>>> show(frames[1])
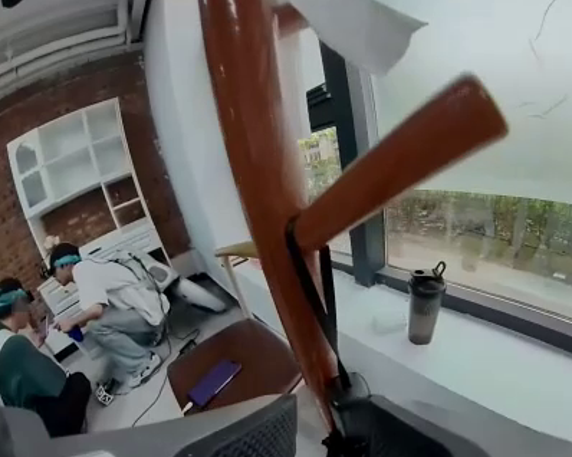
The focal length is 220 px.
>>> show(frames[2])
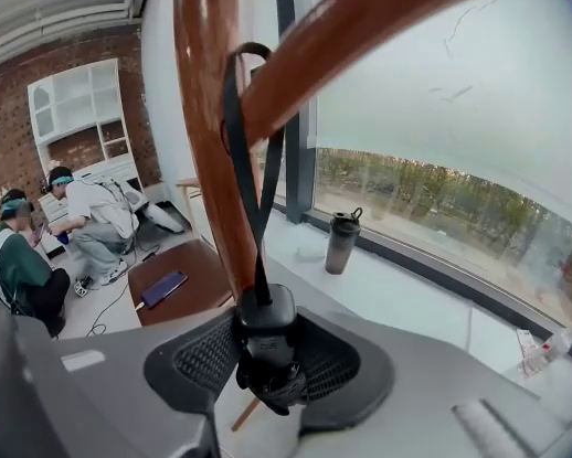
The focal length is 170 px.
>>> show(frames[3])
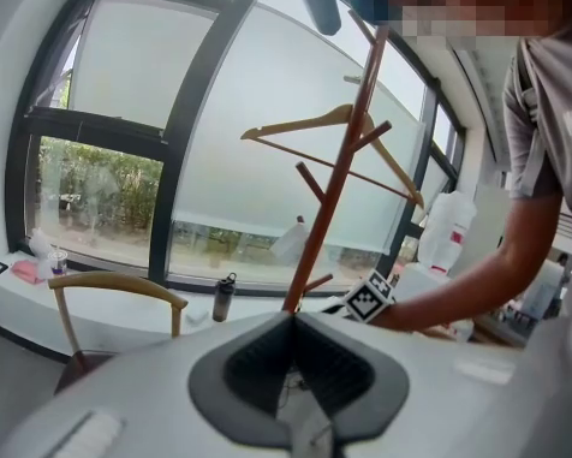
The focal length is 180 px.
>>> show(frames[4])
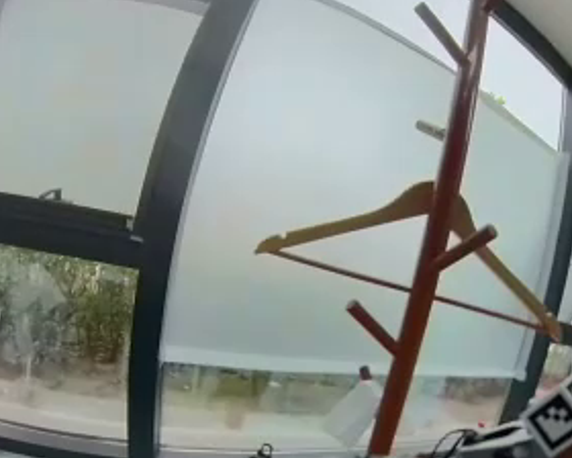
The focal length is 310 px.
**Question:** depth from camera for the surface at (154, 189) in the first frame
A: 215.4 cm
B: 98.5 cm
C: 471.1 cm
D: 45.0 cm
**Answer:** A

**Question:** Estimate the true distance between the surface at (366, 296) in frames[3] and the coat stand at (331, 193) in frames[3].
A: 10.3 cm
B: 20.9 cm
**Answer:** B

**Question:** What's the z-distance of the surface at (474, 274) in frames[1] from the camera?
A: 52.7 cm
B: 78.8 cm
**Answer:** A

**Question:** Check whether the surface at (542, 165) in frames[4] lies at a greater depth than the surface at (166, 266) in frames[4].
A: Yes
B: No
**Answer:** A

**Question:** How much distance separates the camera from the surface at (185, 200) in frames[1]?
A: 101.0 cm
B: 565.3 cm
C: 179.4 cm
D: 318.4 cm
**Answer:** C

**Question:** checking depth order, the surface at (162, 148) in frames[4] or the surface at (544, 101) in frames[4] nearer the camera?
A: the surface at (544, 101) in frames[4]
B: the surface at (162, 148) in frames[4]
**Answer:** B

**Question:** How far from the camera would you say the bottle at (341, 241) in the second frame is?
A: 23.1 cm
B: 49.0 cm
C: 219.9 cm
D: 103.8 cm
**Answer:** B

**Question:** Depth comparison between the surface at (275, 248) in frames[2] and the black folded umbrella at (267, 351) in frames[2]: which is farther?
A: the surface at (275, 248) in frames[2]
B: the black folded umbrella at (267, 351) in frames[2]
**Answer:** A

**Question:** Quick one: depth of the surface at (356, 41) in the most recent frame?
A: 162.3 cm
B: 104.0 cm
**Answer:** B

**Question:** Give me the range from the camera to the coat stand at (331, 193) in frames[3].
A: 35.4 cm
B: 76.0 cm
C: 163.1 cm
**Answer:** A

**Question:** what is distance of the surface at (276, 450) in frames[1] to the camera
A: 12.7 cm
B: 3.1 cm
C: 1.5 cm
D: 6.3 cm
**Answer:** D

